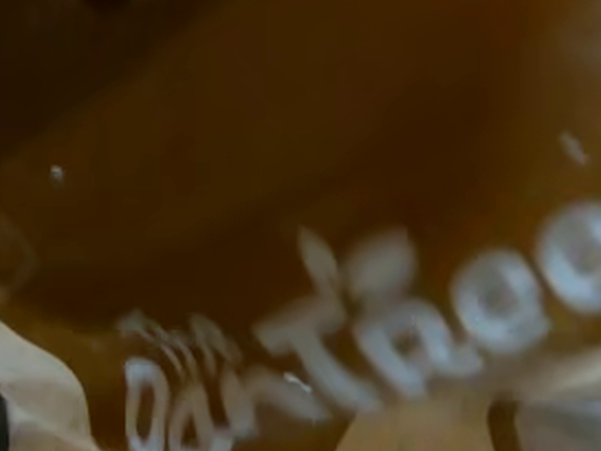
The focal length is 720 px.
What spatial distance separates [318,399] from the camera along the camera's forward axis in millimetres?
97

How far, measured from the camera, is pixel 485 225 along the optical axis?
8.4 centimetres

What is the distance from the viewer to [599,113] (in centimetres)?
7.7

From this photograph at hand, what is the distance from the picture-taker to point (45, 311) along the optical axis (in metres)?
0.090

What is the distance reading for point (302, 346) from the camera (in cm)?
9.3

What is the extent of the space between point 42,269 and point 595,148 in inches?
2.61

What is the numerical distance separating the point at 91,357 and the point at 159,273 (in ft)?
0.051

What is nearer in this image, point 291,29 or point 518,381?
point 291,29

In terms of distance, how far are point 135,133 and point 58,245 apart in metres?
0.017

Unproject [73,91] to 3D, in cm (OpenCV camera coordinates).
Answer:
(-2.4, -1.5, 7.8)

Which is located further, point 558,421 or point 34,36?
point 558,421

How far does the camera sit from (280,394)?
0.097m

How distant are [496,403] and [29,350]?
6.1cm

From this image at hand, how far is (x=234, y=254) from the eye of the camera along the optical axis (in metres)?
0.086

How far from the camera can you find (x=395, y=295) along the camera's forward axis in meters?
0.089

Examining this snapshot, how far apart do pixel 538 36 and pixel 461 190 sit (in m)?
0.019

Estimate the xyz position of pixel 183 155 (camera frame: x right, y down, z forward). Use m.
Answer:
(-0.013, -0.008, 0.081)

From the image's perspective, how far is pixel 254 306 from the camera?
0.294 feet

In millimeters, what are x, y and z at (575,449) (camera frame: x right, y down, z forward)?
(39, 31, 101)
